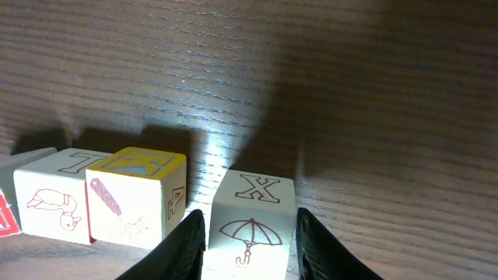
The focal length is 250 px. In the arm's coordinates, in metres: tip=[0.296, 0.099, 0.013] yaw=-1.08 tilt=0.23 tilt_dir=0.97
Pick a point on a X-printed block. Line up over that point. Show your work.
X-printed block: pixel (254, 205)
Where the gripper would land: (246, 231)
Error right in the picture ~ 0.003 m
Error up in the picture ~ 0.013 m
Picture right, in the arm's axes = (cos(yaw), sin(yaw)) = (cos(-1.08), sin(-1.08)) = (0.471, -0.882)
Picture up, in the arm's axes = (-sin(yaw), cos(yaw)) = (0.882, 0.471)
Move = error right * picture right + error up * picture up = 0.003 * (0.471, -0.882) + 0.013 * (0.882, 0.471) = (0.013, 0.003) m
Goal = tip + move = (0.296, 0.099) + (0.013, 0.003) = (0.309, 0.102) m
Length of the move = sqrt(0.013**2 + 0.003**2) = 0.013 m
Lined up before moving (within 0.02 m)? 0.013 < 0.02, so yes
